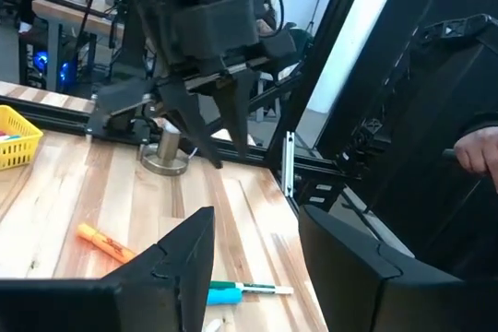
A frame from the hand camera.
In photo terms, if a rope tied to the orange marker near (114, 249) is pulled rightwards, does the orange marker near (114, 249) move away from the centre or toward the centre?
Toward the centre
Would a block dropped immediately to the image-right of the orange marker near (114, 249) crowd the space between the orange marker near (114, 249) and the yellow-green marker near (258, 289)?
Yes
